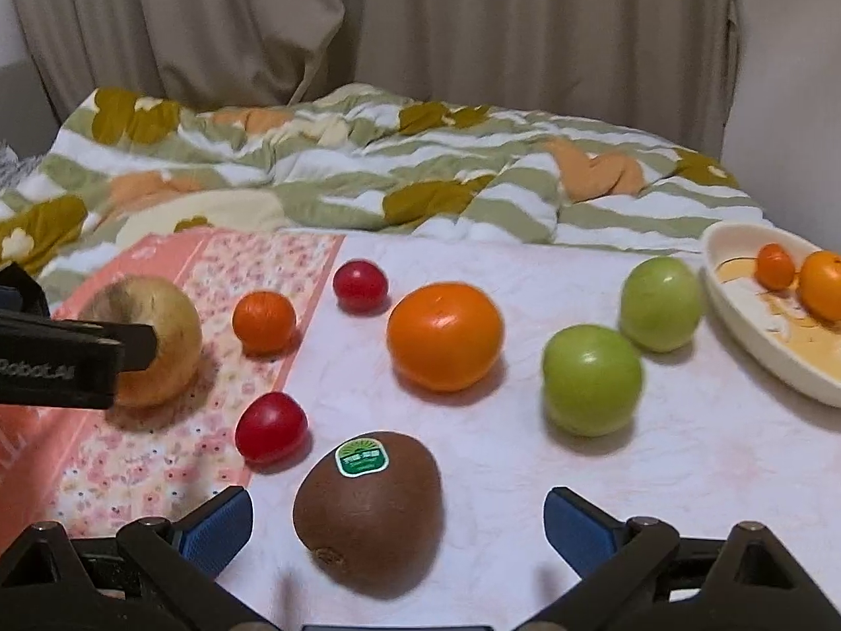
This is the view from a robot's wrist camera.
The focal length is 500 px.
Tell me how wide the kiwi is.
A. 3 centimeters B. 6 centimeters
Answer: B
